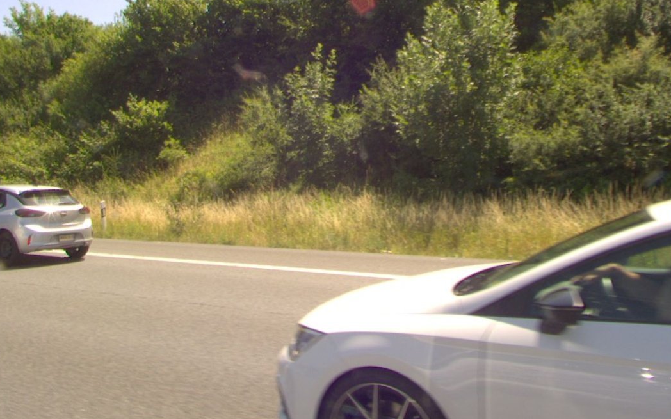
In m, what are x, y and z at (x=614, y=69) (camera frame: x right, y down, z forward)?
(7.16, -3.47, 16.32)

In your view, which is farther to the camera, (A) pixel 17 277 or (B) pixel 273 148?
(B) pixel 273 148

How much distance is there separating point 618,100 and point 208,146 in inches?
621

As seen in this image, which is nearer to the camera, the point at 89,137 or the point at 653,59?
the point at 653,59

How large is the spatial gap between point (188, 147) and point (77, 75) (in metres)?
10.0

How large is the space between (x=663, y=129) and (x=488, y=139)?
165 inches

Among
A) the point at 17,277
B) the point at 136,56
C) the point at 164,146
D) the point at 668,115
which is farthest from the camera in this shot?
the point at 136,56

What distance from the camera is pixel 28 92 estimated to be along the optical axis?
34.7 metres

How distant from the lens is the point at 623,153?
14.9 m

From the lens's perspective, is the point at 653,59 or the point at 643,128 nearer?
the point at 643,128

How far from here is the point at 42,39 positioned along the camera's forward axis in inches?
1431

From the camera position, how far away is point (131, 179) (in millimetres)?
25051

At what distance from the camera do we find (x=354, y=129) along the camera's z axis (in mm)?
20608

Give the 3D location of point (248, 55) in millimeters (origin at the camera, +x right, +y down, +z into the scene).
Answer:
(-4309, -7264, 30444)

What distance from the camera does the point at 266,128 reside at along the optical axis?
22579 millimetres

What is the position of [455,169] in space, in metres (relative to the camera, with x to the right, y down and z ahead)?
(3.03, -0.99, 16.10)

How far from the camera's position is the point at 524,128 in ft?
59.4

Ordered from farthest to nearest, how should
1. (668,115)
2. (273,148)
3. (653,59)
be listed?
1. (273,148)
2. (653,59)
3. (668,115)

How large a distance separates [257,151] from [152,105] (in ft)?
25.2

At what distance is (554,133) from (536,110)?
1.50 meters

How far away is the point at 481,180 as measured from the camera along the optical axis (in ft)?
56.2

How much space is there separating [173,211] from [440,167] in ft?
25.1

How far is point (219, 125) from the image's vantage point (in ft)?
89.7
